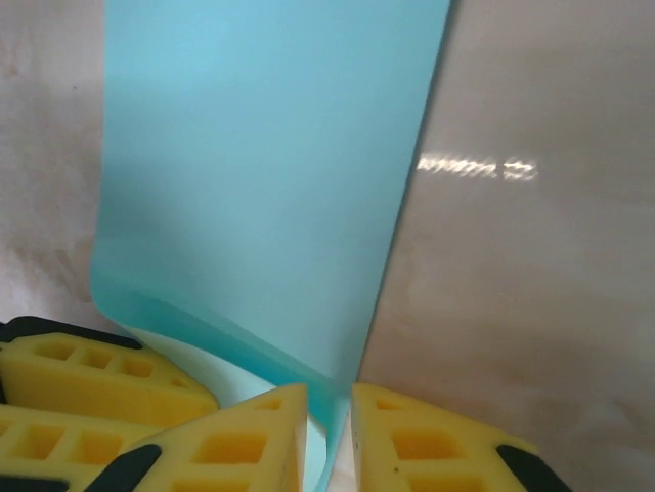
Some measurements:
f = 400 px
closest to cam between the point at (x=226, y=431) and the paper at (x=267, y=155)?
point at (x=226, y=431)
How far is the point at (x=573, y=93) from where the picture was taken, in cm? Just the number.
6.3
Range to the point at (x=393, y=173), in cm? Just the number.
8.1
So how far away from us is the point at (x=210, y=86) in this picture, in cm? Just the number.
9.9
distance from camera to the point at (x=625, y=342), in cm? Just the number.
6.7
